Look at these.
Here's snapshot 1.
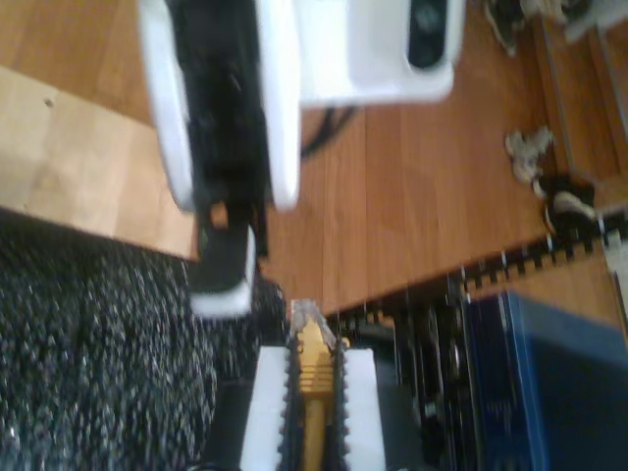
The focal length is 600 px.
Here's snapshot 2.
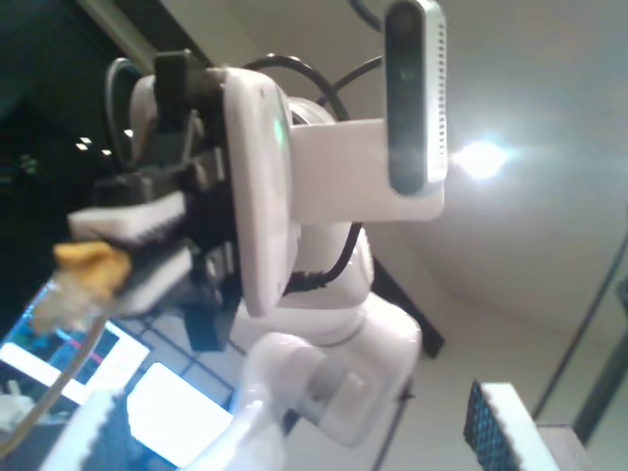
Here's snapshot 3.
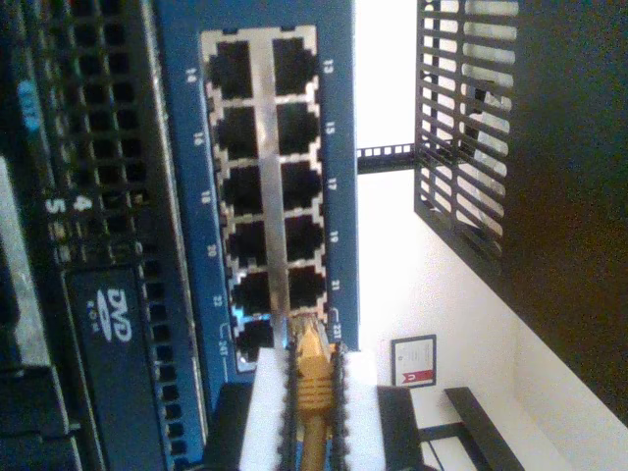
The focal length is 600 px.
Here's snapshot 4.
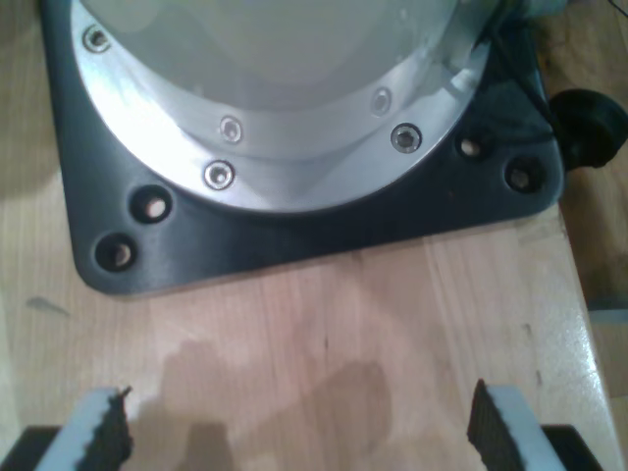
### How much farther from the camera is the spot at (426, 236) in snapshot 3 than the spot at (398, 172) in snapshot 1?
0.52 m

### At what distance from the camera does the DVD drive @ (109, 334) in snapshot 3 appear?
0.14 m

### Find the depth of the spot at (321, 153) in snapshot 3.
0.15 m

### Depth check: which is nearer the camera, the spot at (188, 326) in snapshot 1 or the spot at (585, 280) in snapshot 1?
the spot at (188, 326) in snapshot 1

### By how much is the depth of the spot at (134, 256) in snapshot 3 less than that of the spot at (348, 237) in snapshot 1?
2.10 m

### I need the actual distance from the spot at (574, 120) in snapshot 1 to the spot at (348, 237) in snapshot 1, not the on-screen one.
2.51 m

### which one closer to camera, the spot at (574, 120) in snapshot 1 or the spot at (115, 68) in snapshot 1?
the spot at (115, 68) in snapshot 1

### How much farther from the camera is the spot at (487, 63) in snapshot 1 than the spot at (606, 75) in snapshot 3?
3.37 m

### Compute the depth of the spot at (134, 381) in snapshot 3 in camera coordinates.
0.15 m

